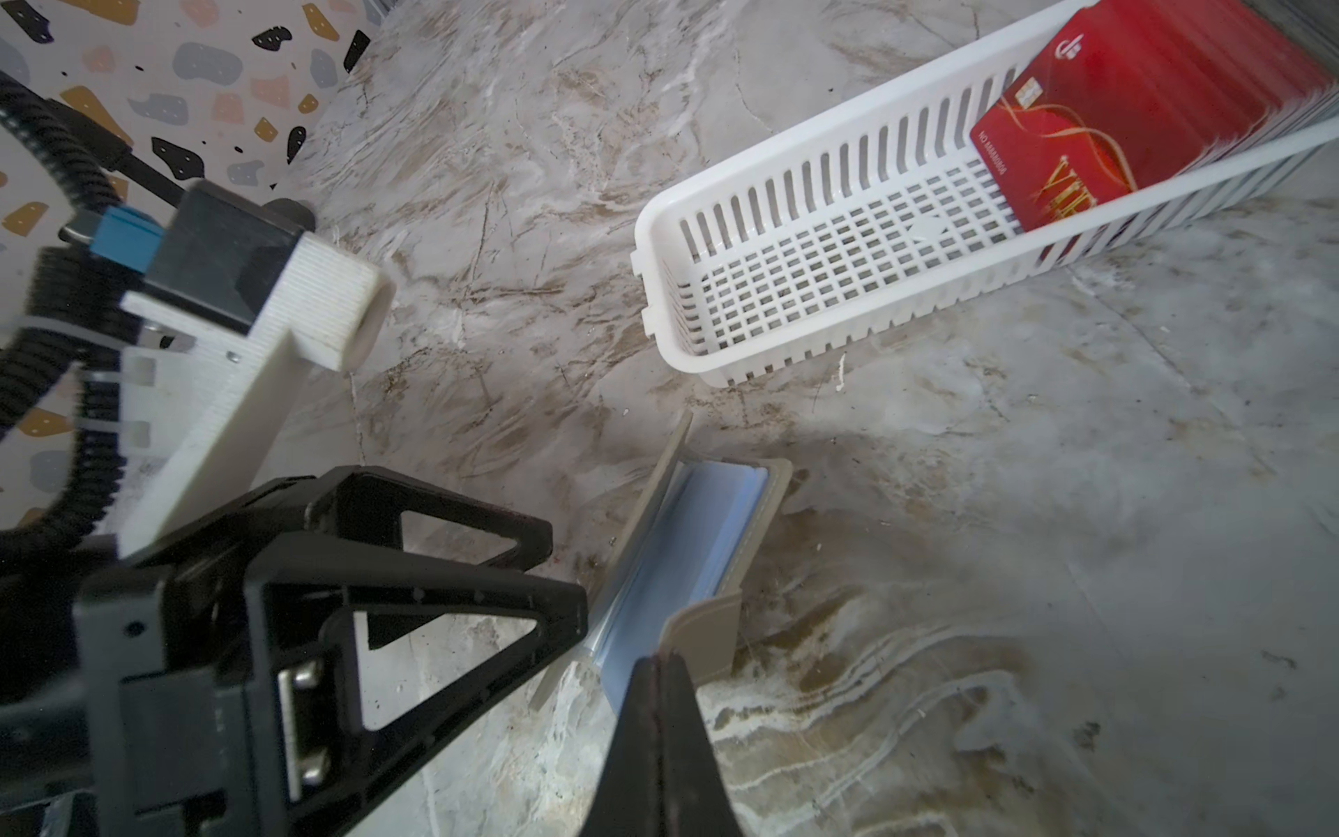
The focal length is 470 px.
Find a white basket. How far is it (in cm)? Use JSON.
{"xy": [848, 228], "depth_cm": 24.7}
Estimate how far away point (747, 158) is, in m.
0.23
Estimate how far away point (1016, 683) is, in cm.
16.2
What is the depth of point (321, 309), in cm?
12.5
